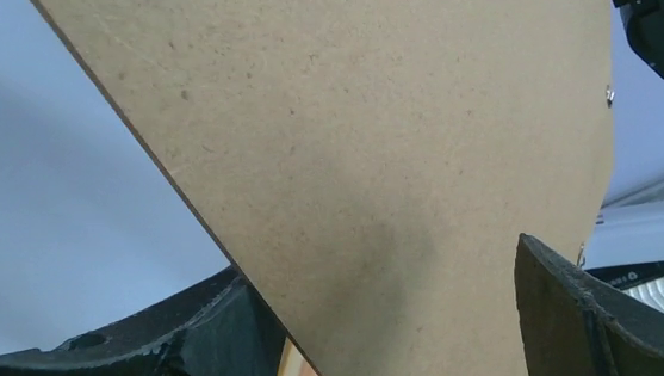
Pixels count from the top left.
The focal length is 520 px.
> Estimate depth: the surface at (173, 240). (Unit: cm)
The surface at (173, 240) sits about 43 centimeters away.
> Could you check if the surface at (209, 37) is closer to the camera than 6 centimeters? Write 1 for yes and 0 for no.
0
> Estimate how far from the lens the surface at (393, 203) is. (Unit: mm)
About 144 millimeters from the camera.
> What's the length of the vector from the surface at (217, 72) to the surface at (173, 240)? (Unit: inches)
Roughly 14 inches.
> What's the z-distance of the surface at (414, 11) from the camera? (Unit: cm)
Roughly 15 centimeters.
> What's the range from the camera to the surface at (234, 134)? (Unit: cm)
Its depth is about 10 centimeters.
